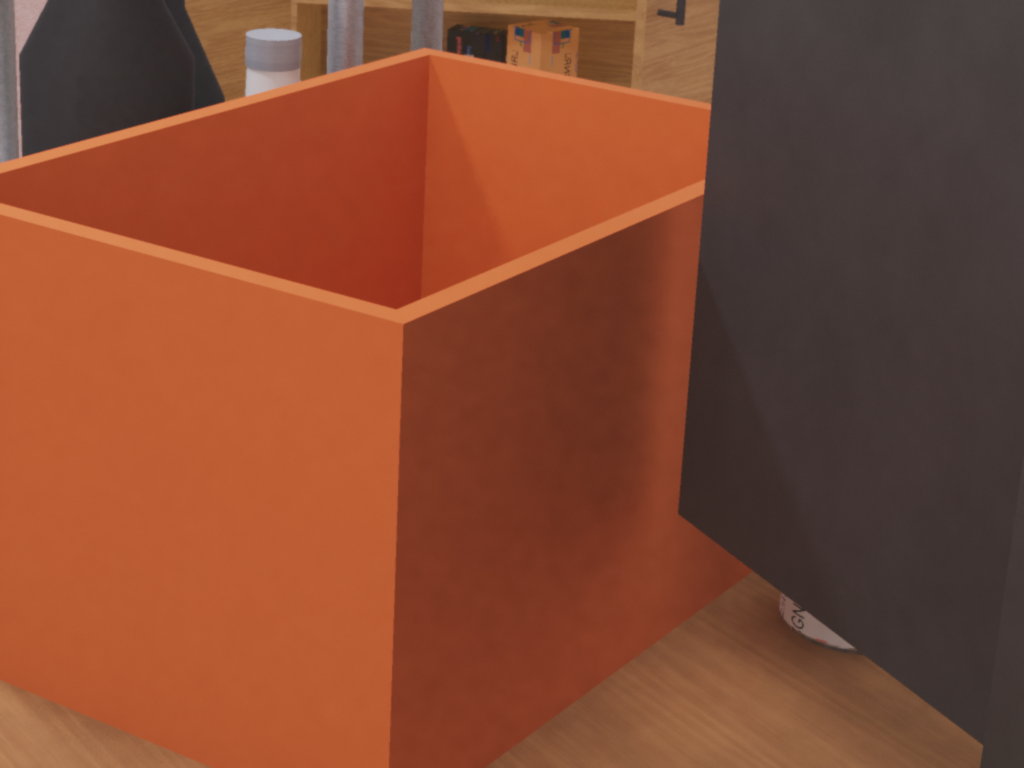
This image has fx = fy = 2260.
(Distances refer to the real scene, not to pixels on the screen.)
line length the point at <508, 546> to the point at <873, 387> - 167 mm
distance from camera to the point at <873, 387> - 875 mm
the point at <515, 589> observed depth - 949 mm
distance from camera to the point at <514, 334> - 898 mm
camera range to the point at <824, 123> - 883 mm
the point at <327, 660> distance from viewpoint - 898 mm
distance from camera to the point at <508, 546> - 935 mm
